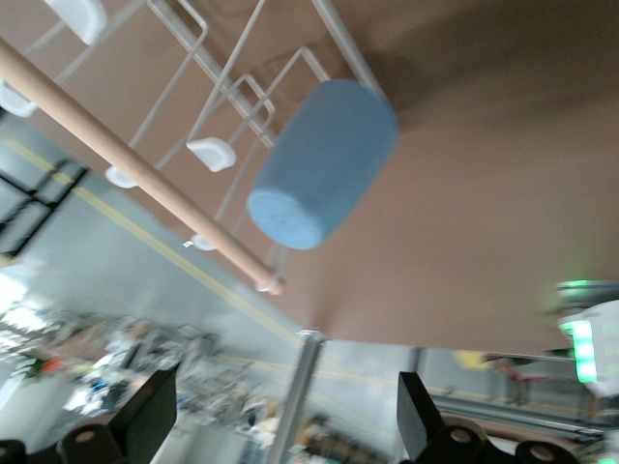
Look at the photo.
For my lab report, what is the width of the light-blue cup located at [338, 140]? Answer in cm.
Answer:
6.5 centimeters.
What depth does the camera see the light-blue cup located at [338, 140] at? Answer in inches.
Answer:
8.8 inches.
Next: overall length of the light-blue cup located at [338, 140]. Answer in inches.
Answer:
4.7 inches.
